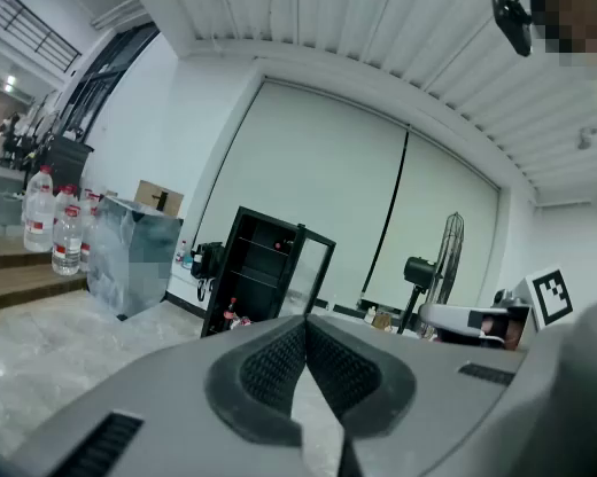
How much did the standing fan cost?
The photo can't show what the fan cost.
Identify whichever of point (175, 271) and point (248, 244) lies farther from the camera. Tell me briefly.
Point (175, 271), I'd say.
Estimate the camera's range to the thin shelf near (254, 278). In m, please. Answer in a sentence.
Its depth is about 1.24 meters.
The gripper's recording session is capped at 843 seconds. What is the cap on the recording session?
843 seconds
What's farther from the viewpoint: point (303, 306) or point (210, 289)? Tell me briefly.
Looks like point (210, 289).
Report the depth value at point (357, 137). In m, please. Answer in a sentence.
It's about 1.59 meters away.
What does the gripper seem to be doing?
It seems to be holding a thin, pale, pointed object between its jaws, though the wider task isn't clear.
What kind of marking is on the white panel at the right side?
A black and white square code marker
